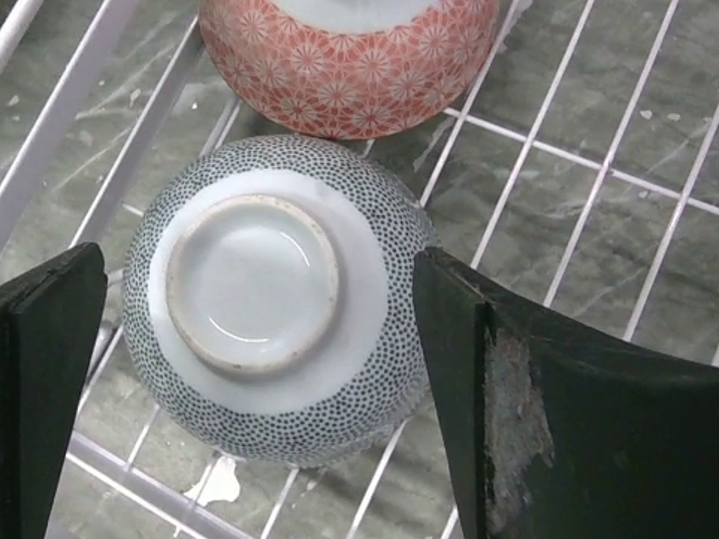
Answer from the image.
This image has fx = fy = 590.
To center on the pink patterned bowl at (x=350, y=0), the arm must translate right.
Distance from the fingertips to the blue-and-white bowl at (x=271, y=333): 23 mm.
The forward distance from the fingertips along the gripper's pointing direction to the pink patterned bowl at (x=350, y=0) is 74 mm.
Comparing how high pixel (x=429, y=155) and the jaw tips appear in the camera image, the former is higher.
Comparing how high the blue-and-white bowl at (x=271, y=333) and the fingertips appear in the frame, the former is lower.
